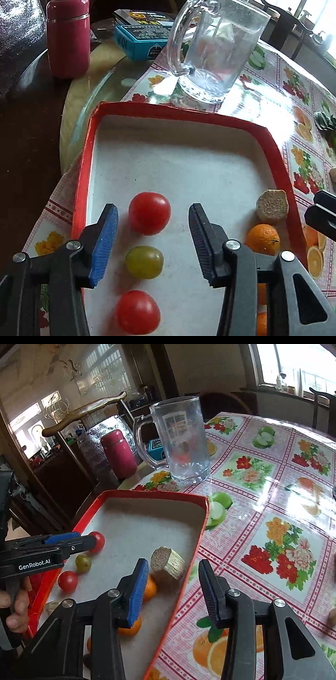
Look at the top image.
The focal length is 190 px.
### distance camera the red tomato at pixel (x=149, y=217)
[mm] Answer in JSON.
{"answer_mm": 132}

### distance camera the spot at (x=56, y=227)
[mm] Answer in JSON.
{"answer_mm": 131}

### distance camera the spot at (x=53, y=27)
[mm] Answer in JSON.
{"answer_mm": 176}

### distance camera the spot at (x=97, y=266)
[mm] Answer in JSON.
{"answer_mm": 72}

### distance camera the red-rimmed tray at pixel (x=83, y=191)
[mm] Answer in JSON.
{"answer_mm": 130}

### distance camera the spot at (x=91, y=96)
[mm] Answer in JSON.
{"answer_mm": 215}

